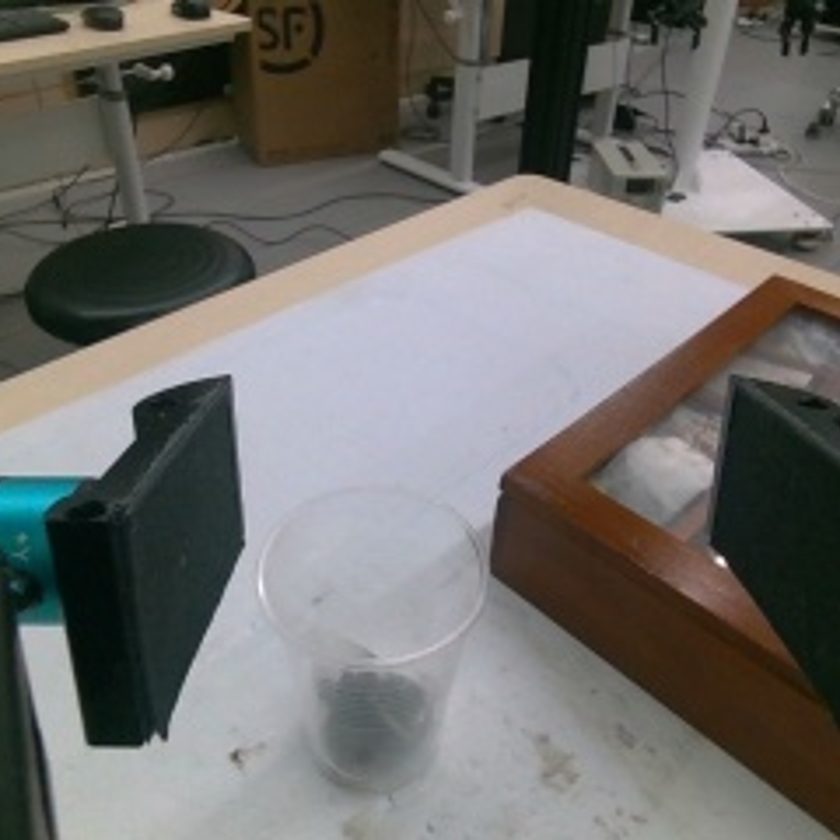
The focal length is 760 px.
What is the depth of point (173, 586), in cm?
8.5
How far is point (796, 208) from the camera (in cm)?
223.1
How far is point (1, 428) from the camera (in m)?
0.426
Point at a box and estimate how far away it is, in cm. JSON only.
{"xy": [313, 64], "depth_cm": 242.8}
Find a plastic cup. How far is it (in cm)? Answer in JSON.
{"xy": [369, 561], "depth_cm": 26.4}
